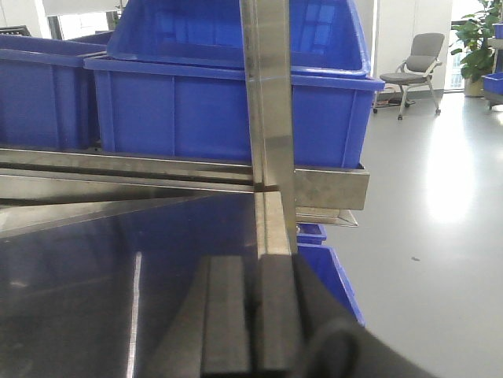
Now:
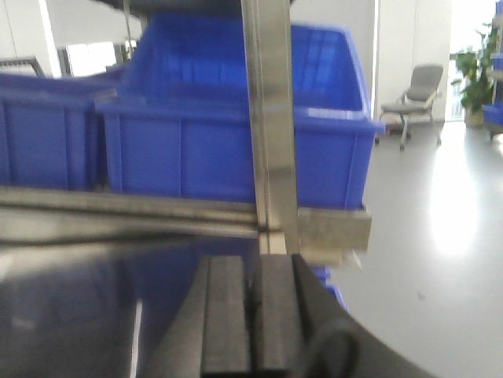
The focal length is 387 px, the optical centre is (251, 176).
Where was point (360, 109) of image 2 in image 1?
[359, 67]
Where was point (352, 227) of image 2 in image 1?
[349, 185]
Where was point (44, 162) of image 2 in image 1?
[34, 122]
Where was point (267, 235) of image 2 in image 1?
[263, 193]
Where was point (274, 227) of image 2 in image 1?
[270, 186]
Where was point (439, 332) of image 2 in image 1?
[434, 296]
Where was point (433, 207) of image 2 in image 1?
[430, 176]
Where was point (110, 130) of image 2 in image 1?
[100, 87]
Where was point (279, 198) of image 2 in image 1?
[275, 156]
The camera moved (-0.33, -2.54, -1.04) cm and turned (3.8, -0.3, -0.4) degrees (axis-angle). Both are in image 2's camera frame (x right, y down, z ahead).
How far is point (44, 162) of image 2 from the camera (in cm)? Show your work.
In image 1: (34, 122)
Lens distortion: small
Without the rotation = (34, 122) rotated by (-3.8, 0.3, 0.4) degrees = (38, 147)
Parallax in y = 147 - 162 = -15 px
Pixels from centre = 147 - 176 = -29 px
Depth = (focal length * move down - pixels from centre * move ahead) / parallax = (387 * (-2.54) - (-29) * (-1.04)) / (-15) = (-982.98 - 30.16) / (-15) = -1013.14 / (-15) = 67.5 cm
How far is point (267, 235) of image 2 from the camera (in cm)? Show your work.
In image 1: (263, 193)
Lens distortion: small
Without the rotation = (263, 193) rotated by (-3.8, 0.3, 0.4) degrees = (265, 219)
Parallax in y = 219 - 235 = -16 px
Pixels from centre = 219 - 176 = 43 px
Depth = (focal length * move down - pixels from centre * move ahead) / parallax = (387 * (-2.54) - 43 * (-1.04)) / (-16) = (-982.98 - (-44.72)) / (-16) = -938.26 / (-16) = 58.6 cm
